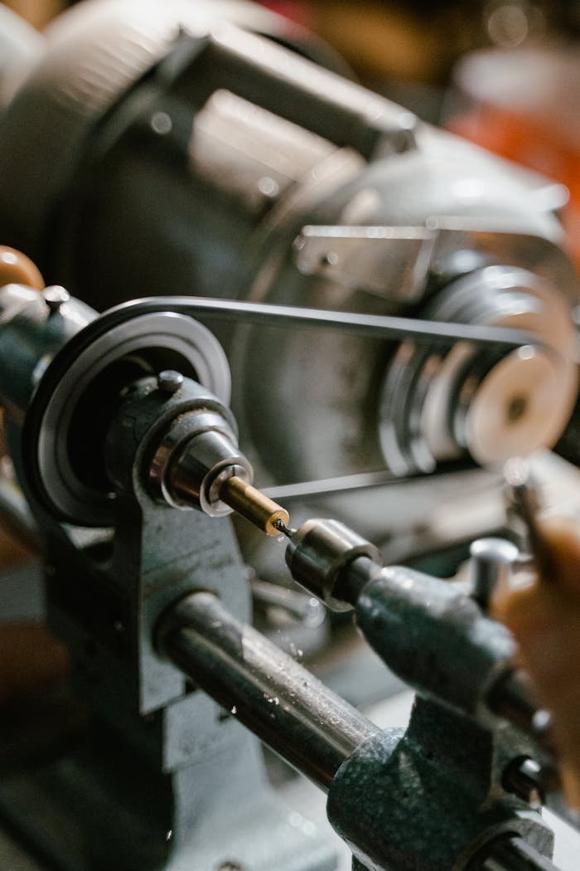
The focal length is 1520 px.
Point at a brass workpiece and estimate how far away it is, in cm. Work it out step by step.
Location: (253, 505)
Endpoints: (223, 484), (285, 526)
Span in the image = √((285 − 223)² + (526 − 484)²) = 75 px
Physical span ≈ 2.1 cm
Depth = focal length × physical span ÷ span in the image = 1520 × 2.1 ÷ 75 = 42.6 cm
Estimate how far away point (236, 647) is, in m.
0.441
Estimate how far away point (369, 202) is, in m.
0.609
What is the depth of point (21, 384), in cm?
46.3
